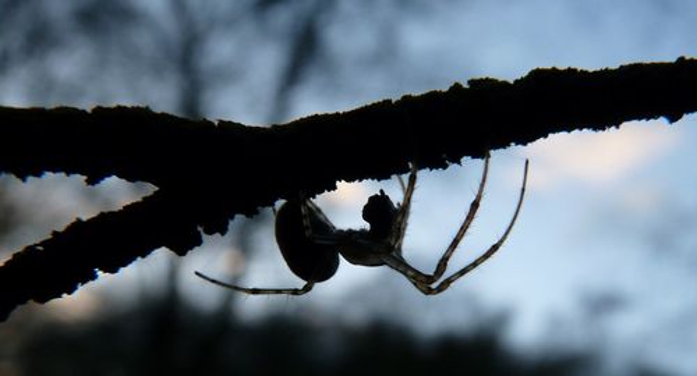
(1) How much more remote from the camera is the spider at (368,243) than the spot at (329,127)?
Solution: 27 mm
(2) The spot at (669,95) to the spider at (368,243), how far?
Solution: 30 mm
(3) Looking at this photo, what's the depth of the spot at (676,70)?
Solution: 57 mm
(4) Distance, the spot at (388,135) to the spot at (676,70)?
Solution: 15 mm
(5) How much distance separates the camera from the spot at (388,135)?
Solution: 54 mm
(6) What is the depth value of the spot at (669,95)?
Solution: 56 mm
